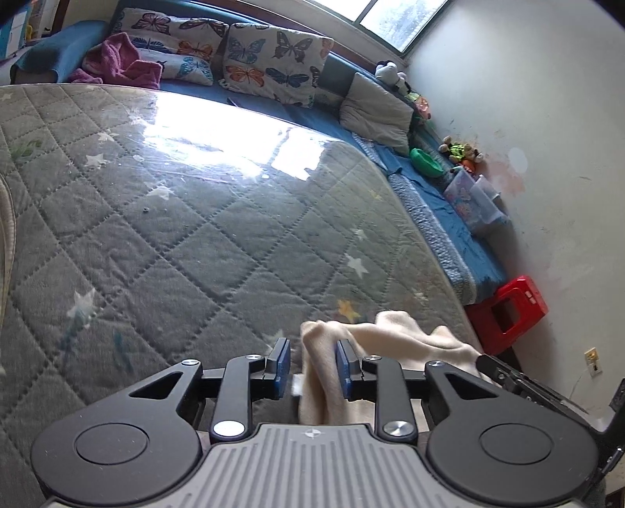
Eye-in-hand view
Give the depth of the point at 373,200 relative to the camera. (Unit: millimetres) Number only. 412
the point at 222,353 further from lens than the point at 407,257 No
Please report the distance between the lens and the point at 156,133. (Unit: millimetres) Number only. 256
what depth is the point at 424,118 at
(Unit: millimetres) Number only. 2037
